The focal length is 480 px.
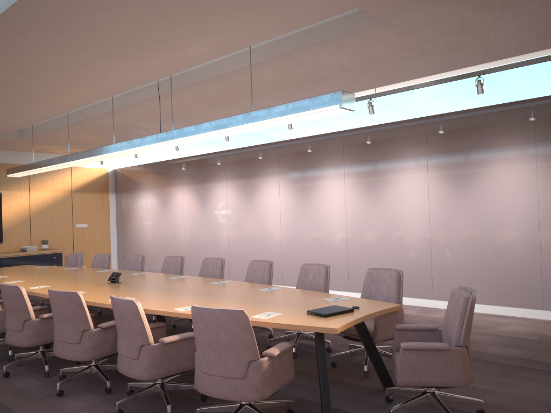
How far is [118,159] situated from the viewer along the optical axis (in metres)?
13.8

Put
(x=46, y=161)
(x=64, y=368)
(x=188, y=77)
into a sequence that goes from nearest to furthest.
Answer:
1. (x=64, y=368)
2. (x=188, y=77)
3. (x=46, y=161)

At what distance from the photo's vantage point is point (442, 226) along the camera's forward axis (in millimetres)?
7437

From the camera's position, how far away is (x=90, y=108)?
7024 millimetres

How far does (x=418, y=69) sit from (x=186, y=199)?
7.50m

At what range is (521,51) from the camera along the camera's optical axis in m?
4.74

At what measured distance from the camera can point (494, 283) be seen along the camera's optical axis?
6.93 m

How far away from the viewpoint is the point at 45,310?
17.9ft

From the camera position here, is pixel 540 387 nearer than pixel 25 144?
Yes

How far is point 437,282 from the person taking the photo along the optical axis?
7.50m

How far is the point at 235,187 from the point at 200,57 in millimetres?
5977

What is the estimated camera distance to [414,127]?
772 cm

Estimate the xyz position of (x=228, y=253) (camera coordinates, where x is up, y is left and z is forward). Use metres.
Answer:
(-1.04, 1.04, 10.63)

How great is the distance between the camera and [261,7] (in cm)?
351

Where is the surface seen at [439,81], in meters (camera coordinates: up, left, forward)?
(1.61, -2.11, 6.12)

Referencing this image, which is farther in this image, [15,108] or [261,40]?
[15,108]

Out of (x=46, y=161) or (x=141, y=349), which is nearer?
(x=141, y=349)

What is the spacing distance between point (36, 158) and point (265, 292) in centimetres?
948

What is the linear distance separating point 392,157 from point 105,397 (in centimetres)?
569

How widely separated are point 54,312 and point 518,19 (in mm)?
4773

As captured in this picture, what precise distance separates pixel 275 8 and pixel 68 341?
3366 millimetres

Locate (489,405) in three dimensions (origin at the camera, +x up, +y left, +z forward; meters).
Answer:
(-1.57, -1.69, 3.77)

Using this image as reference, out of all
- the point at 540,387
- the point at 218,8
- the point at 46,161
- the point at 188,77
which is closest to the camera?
the point at 218,8
